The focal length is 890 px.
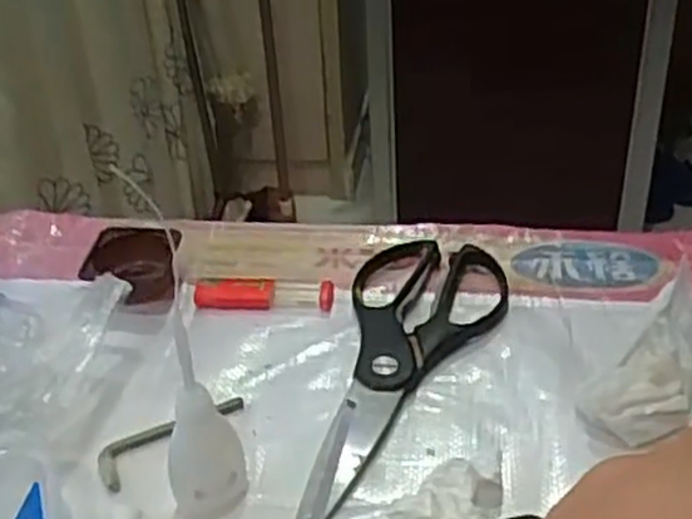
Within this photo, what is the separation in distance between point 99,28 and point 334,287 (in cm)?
98.9

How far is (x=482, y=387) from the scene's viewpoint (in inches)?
18.25

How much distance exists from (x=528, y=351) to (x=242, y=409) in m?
0.16

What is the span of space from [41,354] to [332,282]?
7.19 inches

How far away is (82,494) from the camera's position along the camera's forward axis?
414mm

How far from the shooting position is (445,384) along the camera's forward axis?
466mm

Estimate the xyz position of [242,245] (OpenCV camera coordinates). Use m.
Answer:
(-0.068, -0.010, 0.587)

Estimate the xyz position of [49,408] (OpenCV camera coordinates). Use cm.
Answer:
(-14.2, 7.1, 41.9)

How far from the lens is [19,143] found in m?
1.17

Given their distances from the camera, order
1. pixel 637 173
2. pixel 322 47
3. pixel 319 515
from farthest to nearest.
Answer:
pixel 637 173, pixel 322 47, pixel 319 515

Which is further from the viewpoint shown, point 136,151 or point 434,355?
point 136,151

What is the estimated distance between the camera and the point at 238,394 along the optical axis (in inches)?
18.50

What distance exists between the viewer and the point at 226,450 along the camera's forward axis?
0.40 m

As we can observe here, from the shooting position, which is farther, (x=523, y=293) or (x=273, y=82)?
(x=273, y=82)

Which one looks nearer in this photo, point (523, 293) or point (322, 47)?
point (523, 293)

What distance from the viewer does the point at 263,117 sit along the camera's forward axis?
6.715 feet

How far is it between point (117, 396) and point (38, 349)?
5.6 cm

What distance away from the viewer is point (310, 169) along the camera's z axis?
2.30 m

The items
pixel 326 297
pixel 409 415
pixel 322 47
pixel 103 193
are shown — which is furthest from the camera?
pixel 322 47

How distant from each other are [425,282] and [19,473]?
25.5 cm

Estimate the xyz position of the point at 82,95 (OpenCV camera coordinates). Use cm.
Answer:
(-40.1, -24.9, 133.7)

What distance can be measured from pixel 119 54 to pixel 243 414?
1.13 metres

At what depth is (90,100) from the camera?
4.462 feet
